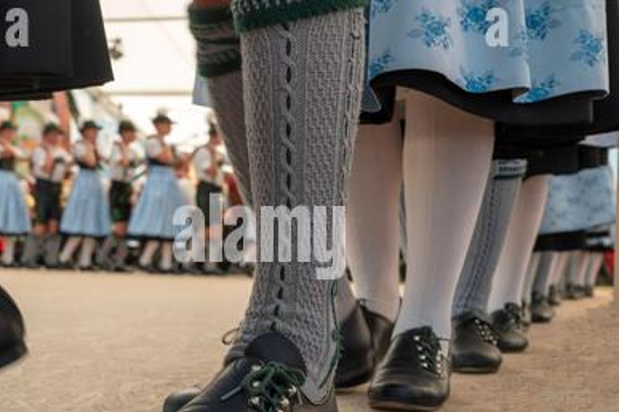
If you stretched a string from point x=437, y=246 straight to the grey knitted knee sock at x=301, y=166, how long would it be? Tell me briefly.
They're about 0.48 metres apart.
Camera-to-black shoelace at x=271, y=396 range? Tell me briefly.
1.26 metres.
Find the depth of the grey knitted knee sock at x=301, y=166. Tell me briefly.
Around 1.28 metres.
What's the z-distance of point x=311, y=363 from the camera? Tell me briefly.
Roughly 1.31 metres from the viewpoint.
